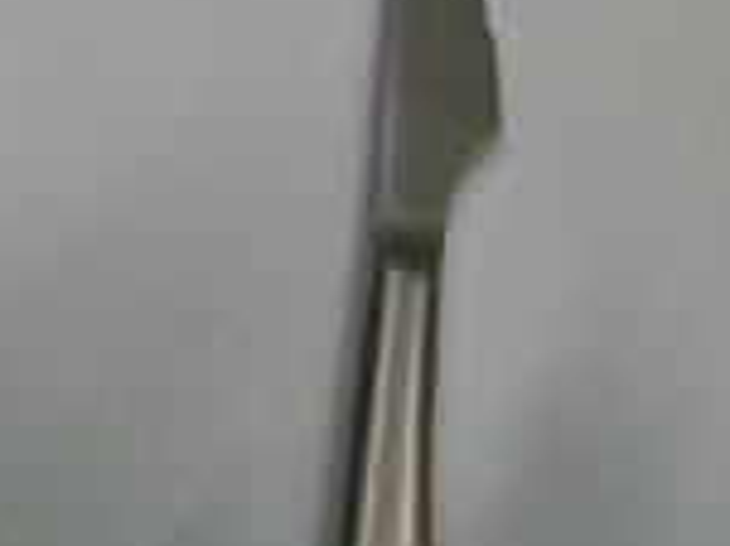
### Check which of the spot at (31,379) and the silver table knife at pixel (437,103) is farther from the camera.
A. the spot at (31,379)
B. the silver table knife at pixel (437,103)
B. the silver table knife at pixel (437,103)

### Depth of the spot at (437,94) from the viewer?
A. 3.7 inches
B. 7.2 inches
B. 7.2 inches

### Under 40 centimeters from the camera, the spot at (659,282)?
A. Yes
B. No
A. Yes

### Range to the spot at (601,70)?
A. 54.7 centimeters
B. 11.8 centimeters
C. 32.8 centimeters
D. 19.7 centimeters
D. 19.7 centimeters

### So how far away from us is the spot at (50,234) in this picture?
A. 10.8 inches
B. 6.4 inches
B. 6.4 inches

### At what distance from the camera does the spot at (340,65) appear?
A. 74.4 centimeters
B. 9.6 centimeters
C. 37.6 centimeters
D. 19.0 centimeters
D. 19.0 centimeters

